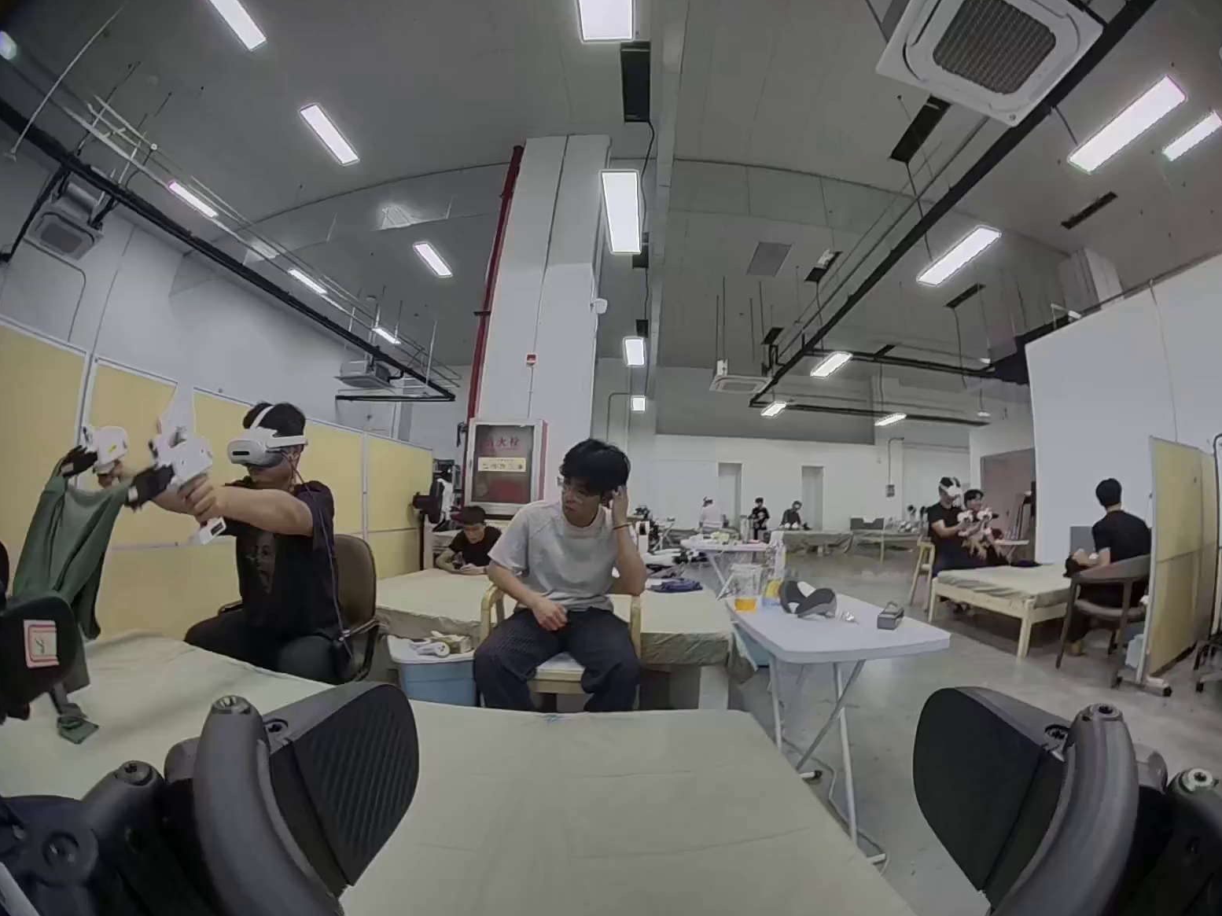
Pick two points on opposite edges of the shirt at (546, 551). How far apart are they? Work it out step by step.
True size ≈ 44.6 cm
Opposite edges: (495, 545), (616, 560)
Size in the image = √((616 − 495)² + (560 − 545)²) = 122 px
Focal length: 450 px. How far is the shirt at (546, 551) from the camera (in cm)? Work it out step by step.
Distance from the camera = focal length × true size / size in the image = 450 × 44.6 / 122 = 164.5 cm
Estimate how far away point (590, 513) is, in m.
1.547
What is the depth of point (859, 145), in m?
4.140
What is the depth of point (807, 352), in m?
7.193
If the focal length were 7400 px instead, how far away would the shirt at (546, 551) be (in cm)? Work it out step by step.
Distance from the camera = focal length × true size / size in the image = 7400 × 44.6 / 122 = 2705.2 cm
